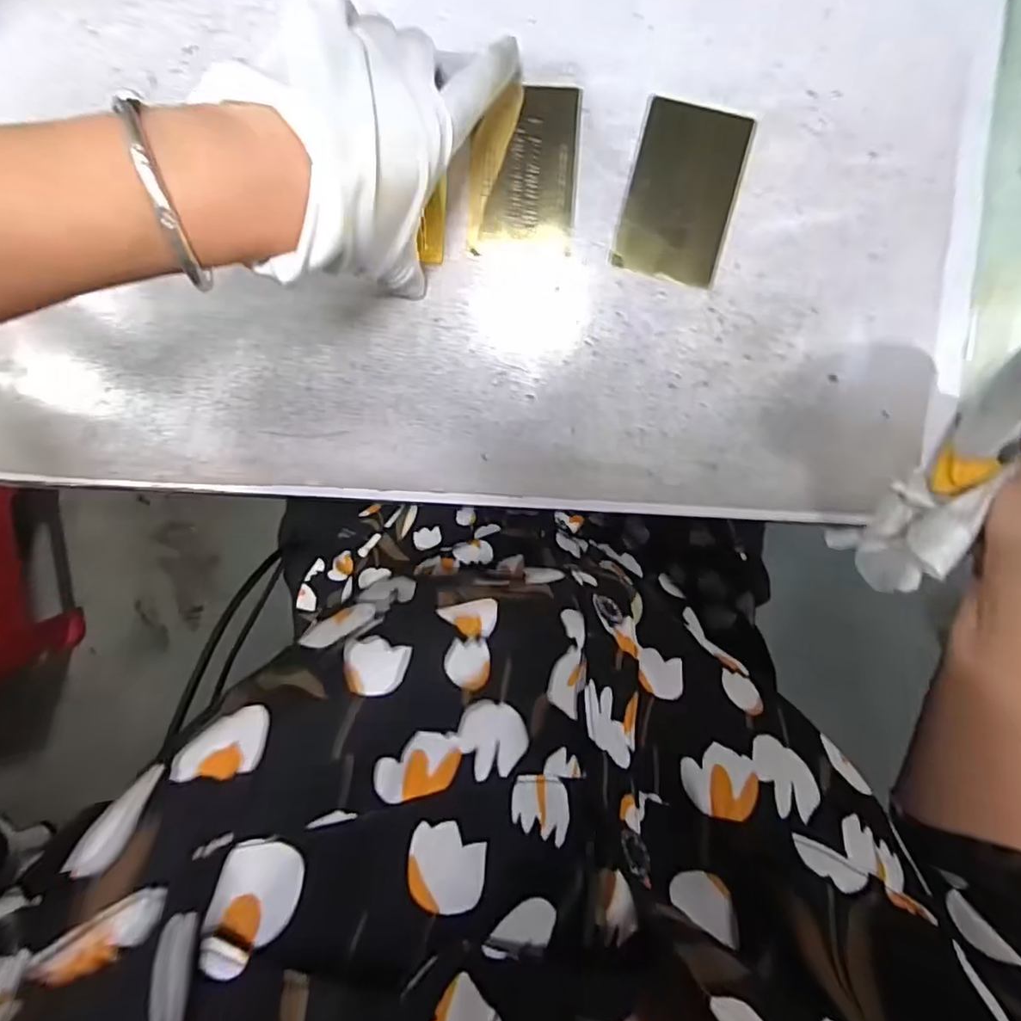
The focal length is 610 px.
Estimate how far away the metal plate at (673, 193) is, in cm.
30.7
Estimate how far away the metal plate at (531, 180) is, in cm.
30.8
